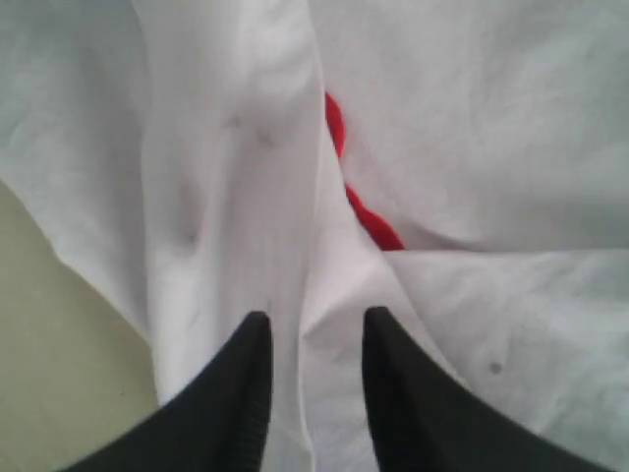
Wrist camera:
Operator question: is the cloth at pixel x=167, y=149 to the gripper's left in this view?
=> yes
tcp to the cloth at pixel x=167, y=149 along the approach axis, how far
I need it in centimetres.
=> 7 centimetres
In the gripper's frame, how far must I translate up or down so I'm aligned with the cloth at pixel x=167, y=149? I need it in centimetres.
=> up 3 centimetres
